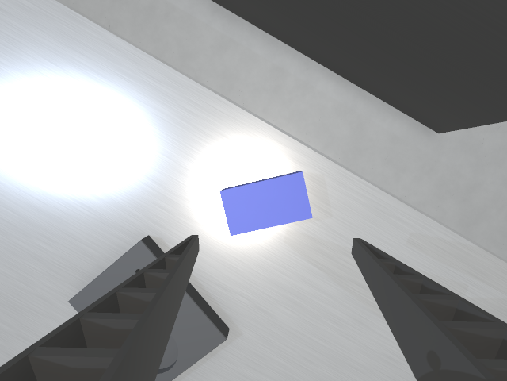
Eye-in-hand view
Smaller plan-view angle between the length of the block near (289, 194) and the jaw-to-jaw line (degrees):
14
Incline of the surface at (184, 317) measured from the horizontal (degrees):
0
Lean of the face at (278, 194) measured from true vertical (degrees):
90
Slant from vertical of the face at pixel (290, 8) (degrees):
0
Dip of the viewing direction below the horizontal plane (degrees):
84
